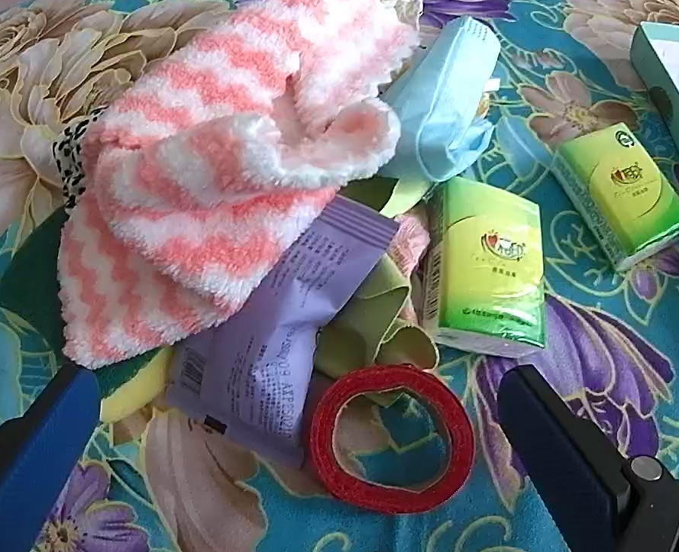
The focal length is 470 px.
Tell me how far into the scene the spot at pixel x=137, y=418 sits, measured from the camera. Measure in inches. 6.8 inches.
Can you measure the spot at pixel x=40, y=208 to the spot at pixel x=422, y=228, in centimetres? 21.1 centimetres.
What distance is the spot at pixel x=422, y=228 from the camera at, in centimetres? 17.3 centimetres.
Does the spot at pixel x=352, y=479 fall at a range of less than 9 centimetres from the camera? No.
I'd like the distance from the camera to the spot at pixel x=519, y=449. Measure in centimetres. 10.2 centimetres.
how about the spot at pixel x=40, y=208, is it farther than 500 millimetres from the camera No.
